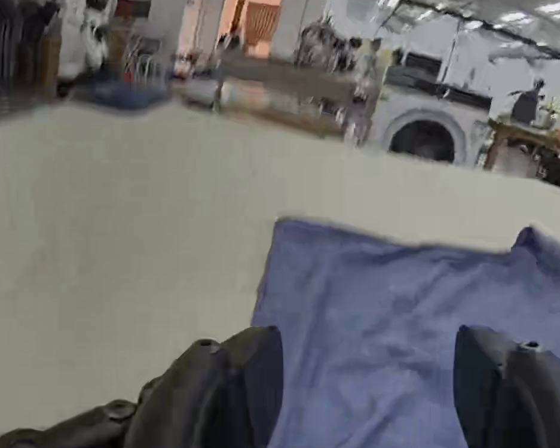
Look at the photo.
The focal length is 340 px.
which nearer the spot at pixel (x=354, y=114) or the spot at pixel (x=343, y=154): The spot at pixel (x=343, y=154)
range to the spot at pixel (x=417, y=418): 26.8 cm
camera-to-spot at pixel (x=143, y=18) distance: 472.9 cm
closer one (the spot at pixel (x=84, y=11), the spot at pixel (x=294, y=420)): The spot at pixel (x=294, y=420)
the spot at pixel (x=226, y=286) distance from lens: 41.3 cm
